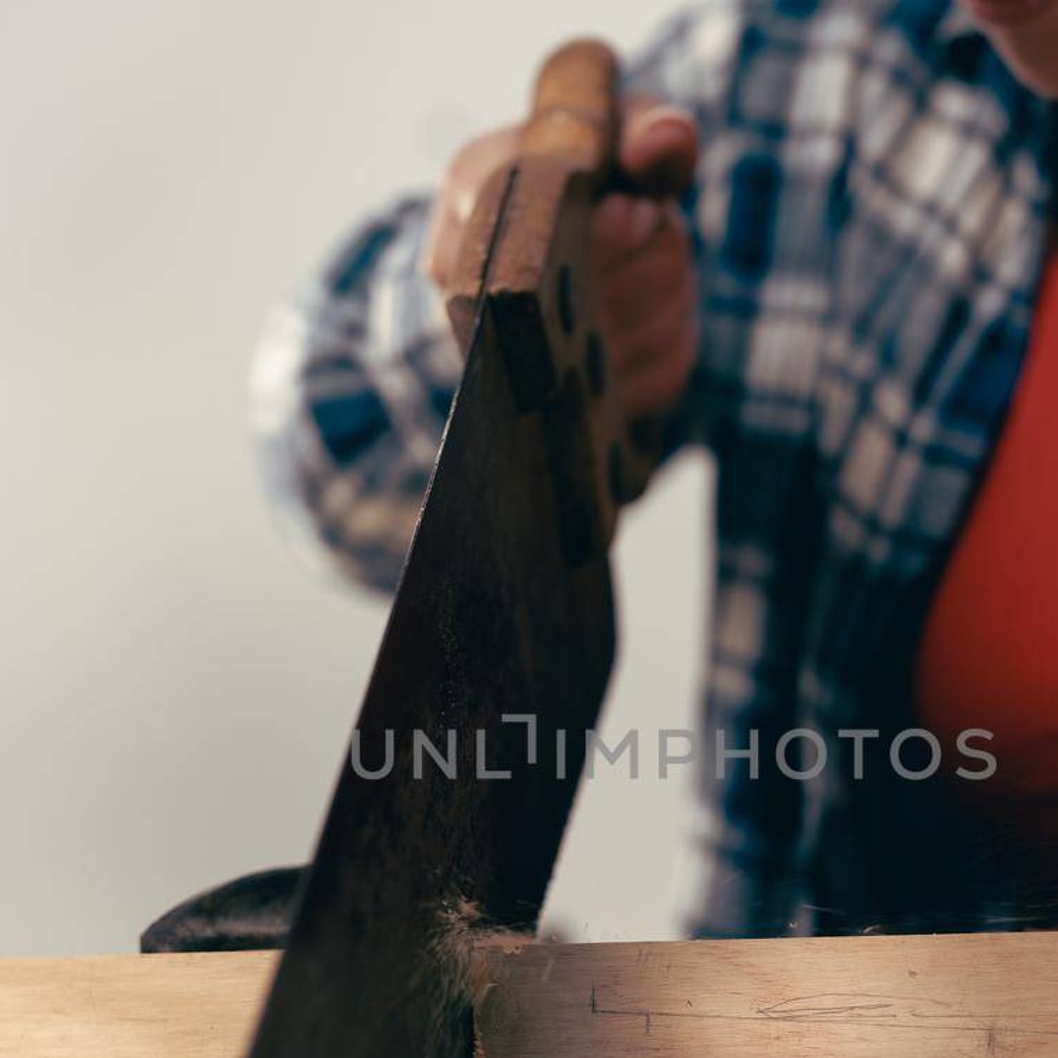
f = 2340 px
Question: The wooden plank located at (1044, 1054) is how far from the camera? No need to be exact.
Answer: 45 centimetres.

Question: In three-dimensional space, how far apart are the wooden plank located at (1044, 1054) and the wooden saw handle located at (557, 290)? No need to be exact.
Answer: 22 centimetres.

